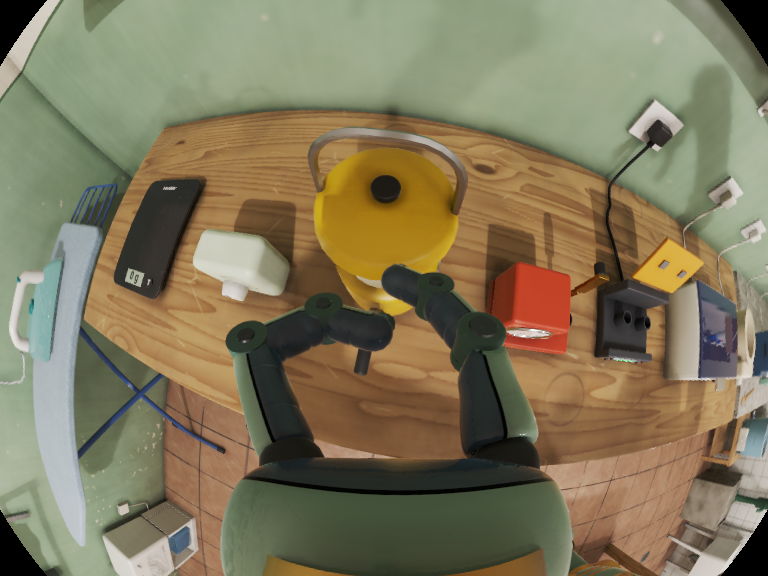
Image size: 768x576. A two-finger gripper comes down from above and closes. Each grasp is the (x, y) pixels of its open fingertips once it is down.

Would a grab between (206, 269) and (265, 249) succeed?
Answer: No

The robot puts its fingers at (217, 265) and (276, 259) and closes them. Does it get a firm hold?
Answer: No

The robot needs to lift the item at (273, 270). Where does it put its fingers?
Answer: [[229, 293], [249, 230]]

